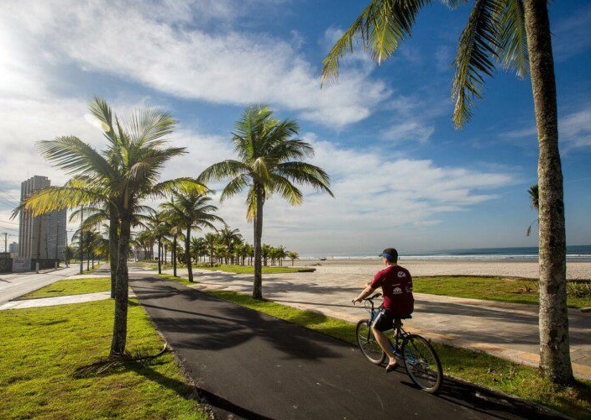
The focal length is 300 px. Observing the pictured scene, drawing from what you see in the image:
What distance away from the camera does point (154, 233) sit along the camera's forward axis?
36.4m

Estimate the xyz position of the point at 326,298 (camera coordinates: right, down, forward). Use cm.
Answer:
(137, 391, 1325)

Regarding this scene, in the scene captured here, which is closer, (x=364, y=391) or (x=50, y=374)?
(x=364, y=391)

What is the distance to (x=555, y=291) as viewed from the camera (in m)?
4.46

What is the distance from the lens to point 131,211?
6879mm

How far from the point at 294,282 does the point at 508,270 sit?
21.5 meters

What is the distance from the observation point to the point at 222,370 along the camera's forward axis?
544cm

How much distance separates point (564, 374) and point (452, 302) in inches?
280

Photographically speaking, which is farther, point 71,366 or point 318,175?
point 318,175

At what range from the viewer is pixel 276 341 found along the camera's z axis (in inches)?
282

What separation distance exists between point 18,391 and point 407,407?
232 inches

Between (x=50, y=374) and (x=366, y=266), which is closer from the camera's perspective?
(x=50, y=374)

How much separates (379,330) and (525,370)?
7.75 ft

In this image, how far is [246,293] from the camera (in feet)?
53.3

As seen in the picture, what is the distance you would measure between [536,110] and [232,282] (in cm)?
2186

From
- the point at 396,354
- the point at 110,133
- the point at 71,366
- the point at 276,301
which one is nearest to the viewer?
the point at 396,354

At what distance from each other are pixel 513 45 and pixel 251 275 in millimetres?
27700

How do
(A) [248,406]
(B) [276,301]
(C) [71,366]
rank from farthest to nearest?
1. (B) [276,301]
2. (C) [71,366]
3. (A) [248,406]

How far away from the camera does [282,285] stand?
19918mm

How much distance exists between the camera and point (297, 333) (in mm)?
7847

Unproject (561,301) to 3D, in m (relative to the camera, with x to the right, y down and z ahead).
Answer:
(3.88, 1.35, 4.43)

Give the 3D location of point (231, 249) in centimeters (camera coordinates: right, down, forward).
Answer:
(-1391, 846, 6463)

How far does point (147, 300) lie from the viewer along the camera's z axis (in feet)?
49.4
